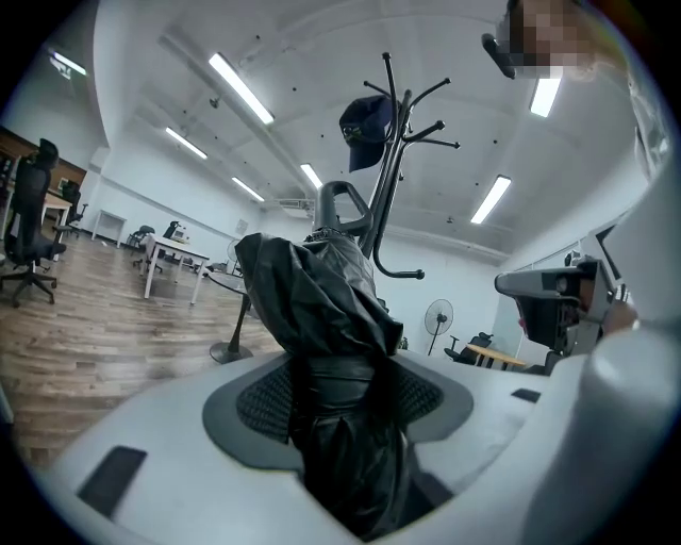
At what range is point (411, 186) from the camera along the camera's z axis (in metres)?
3.342

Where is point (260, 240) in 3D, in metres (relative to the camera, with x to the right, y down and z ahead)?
(-0.043, -0.018, 0.081)

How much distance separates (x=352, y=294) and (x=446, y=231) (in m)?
4.395

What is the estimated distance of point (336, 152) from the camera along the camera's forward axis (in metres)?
2.985

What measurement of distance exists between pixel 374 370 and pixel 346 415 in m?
0.031

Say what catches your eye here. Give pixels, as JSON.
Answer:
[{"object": "dark cap", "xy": [366, 116]}]

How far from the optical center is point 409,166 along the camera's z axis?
9.252ft

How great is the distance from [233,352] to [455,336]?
13.966 ft

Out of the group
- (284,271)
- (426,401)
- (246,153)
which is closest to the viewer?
(426,401)

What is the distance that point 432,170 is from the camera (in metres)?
2.680

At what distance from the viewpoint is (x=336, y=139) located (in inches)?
104.43

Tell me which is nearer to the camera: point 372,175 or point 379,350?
point 379,350

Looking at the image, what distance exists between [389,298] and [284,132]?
174.97 inches

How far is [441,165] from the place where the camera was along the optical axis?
247.2cm

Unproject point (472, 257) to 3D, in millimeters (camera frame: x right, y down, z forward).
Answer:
(3356, -386, 3353)

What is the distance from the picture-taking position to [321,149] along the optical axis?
2.968m

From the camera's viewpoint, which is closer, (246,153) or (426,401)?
(426,401)

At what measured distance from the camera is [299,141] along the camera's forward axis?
9.217 feet
